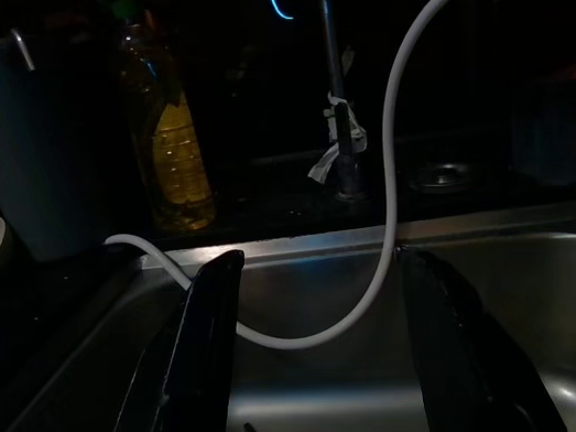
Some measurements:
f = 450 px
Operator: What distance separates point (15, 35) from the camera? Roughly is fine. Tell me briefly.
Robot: I'd estimate 39 cm.
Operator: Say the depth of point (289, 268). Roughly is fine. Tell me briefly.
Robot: The camera is 49 cm from point (289, 268).
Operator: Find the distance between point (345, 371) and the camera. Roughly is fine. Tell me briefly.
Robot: I'd estimate 52 cm.
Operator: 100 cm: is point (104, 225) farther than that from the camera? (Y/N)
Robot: N
